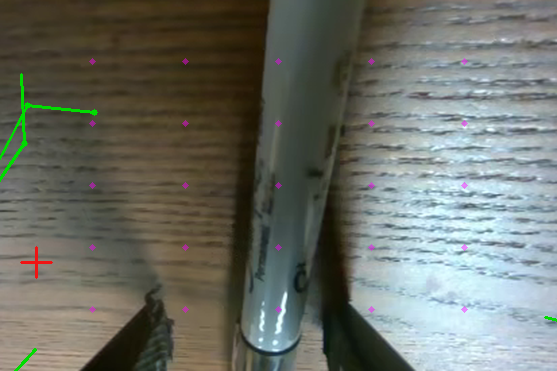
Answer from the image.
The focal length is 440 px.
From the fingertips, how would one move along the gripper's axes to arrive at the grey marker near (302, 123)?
right: 0.008 m, up: 0.050 m, back: 0.013 m

